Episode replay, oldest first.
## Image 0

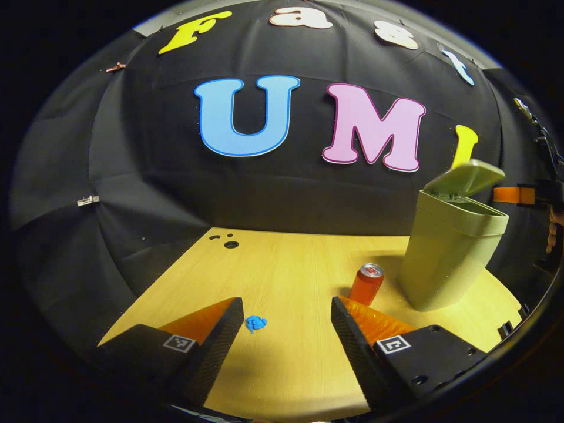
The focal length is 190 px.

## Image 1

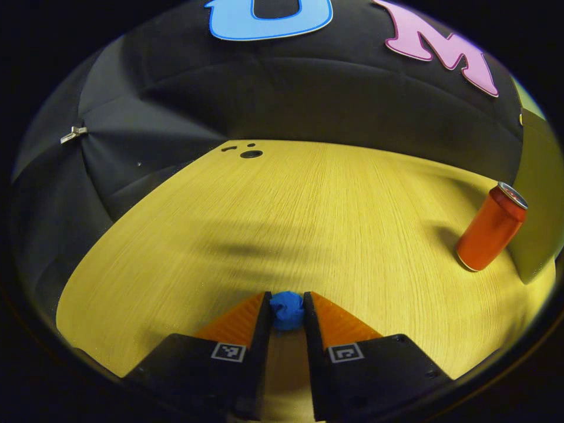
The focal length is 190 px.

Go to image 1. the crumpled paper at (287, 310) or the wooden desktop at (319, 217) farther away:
the wooden desktop
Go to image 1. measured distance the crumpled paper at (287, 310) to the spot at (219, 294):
0.07 metres
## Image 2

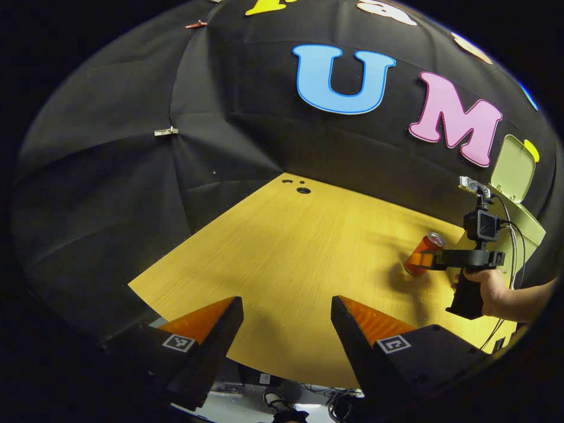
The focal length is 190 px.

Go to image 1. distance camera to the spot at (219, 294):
0.14 metres
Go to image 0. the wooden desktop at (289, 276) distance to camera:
0.48 metres
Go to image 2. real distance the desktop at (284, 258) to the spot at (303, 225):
0.15 metres
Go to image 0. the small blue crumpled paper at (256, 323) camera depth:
0.30 metres
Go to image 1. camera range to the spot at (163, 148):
0.48 metres
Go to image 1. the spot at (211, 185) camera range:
0.31 metres
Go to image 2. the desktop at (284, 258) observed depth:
0.39 metres
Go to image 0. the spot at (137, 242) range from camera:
0.61 metres
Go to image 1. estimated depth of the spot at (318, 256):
0.18 metres
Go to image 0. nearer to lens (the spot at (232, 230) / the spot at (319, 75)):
the spot at (319, 75)
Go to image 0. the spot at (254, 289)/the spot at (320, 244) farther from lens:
the spot at (320, 244)
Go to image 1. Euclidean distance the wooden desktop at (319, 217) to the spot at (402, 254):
0.11 metres
